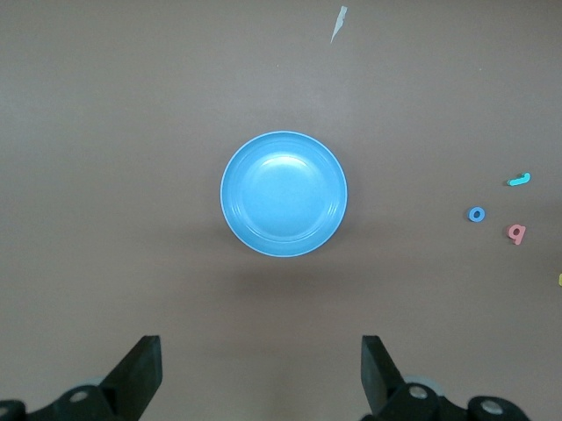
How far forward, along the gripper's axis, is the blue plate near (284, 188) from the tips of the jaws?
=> Around 38.9 cm.
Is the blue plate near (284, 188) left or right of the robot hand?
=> Right.
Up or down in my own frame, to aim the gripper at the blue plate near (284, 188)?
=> Up.
